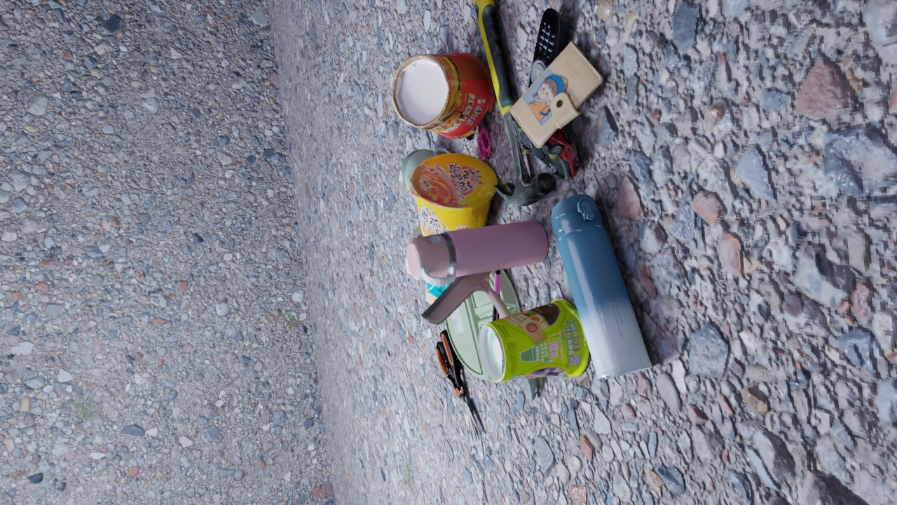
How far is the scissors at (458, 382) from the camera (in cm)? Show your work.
Edges: (440, 334), (482, 430)
True span across the line of sight: about 21.3 cm
Apparent span = sqrt((482 - 440)^2 + (430 - 334)^2) = 105 px
Focal length: about 640 px
Depth = focal length * true span / apparent span = 640 * 21.3 / 105 = 129.8 cm
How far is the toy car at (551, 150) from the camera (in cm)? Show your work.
Edges: (512, 119), (577, 171)
True span across the line of sight: about 10.9 cm
Apparent span = sqrt((577 - 512)^2 + (171 - 119)^2) = 83 px
Depth = focal length * true span / apparent span = 640 * 10.9 / 83 = 84.0 cm
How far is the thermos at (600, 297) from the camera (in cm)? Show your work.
Edges: (568, 196), (625, 373)
True span across the line of sight: about 22.1 cm
Apparent span = sqrt((625 - 568)^2 + (373 - 196)^2) = 186 px
Depth = focal length * true span / apparent span = 640 * 22.1 / 186 = 76.0 cm
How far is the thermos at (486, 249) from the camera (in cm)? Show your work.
Edges: (406, 266), (547, 238)
True span across the line of sight: about 20.3 cm
Apparent span = sqrt((547 - 406)^2 + (266 - 238)^2) = 144 px
Depth = focal length * true span / apparent span = 640 * 20.3 / 144 = 90.2 cm
